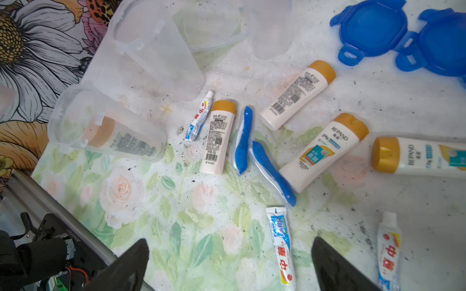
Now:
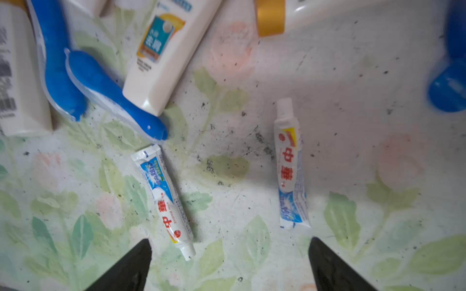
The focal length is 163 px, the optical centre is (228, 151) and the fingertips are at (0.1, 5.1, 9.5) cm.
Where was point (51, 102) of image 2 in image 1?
[231, 162]
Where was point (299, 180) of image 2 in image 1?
[397, 274]
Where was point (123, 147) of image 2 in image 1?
[259, 200]
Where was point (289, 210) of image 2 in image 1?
out of view
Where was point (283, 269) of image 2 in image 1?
out of view
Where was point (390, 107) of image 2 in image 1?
out of view
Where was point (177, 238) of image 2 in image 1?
[289, 281]
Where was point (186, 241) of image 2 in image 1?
[294, 286]
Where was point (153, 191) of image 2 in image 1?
[275, 238]
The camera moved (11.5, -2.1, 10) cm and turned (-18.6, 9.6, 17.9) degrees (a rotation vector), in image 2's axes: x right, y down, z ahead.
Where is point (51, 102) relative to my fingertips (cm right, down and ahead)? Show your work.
In image 1: (231, 162)
Lens distortion: small
Without the rotation = (231, 162) rotated by (18.6, -9.6, -17.9) degrees = (198, 112)
Parallax in x = 198 − 51 = 147 px
Pixels from centre = 198 − 228 = -30 px
Depth = (focal length × move right − pixels from centre × move ahead) ÷ parallax = (163 × 11.5 − (-30) × 10) ÷ 147 = (1874.5 − (-300)) ÷ 147 = 2174.5 ÷ 147 = 14.8 cm
Right of the camera ≈ -16.1 cm
Down from the camera ≈ -4.2 cm
From the fingertips = (right, down, depth) − fingertips = (-16.1, -4.2, 14.8) − (0.1, 5.1, 9.5) = (-16.2, -9.3, 5.3) cm
Would closing now pinch that exact spot? no
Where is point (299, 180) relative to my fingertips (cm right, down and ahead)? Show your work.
In image 1: (397, 274)
Lens distortion: small
Without the rotation = (397, 274) rotated by (18.6, -9.6, -17.9) degrees = (349, 158)
Parallax in x = 349 − 299 = 50 px
Pixels from centre = 349 − 228 = 121 px
Depth = (focal length × move right − pixels from centre × move ahead) ÷ parallax = (163 × 11.5 − 121 × 10) ÷ 50 = (1874.5 − 1210) ÷ 50 = 664.5 ÷ 50 = 13.3 cm
Right of the camera ≈ 5.7 cm
Down from the camera ≈ 2.2 cm
From the fingertips = (right, down, depth) − fingertips = (5.7, 2.2, 13.3) − (0.1, 5.1, 9.5) = (5.6, -2.9, 3.8) cm
Would closing now pinch that exact spot? no
